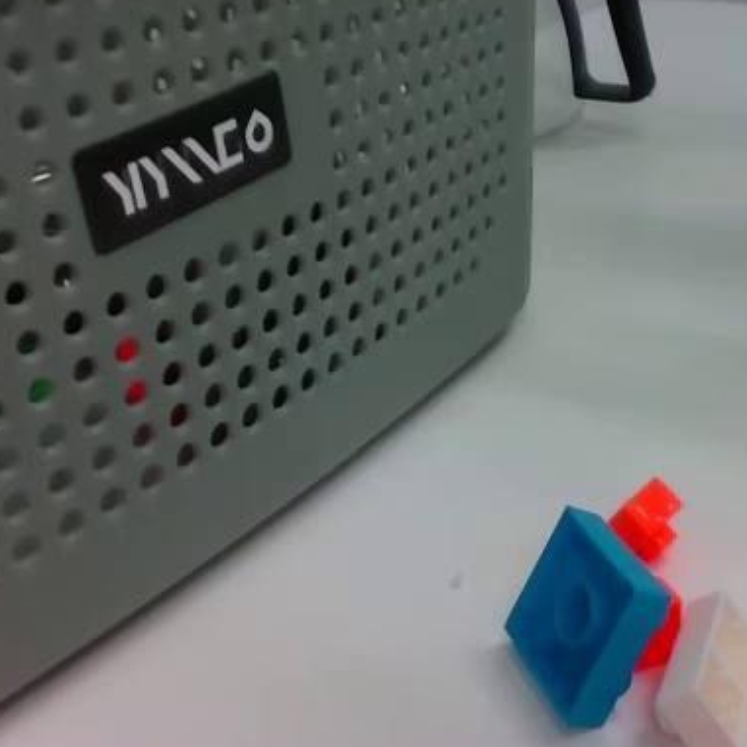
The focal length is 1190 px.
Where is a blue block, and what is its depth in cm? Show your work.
Location: (586, 612)
Endpoints: (544, 694), (624, 547)
Span in pixels = √((624 − 544)² + (694 − 547)²) = 167 px
True span ≈ 3.4 cm
Distance = focal length × true span ÷ span in pixels = 1190 × 3.4 ÷ 167 = 24.2 cm
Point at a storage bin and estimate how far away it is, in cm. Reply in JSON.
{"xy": [181, 215], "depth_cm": 25.1}
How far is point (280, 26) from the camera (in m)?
0.266
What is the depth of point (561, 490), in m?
0.318
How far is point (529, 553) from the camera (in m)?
0.294
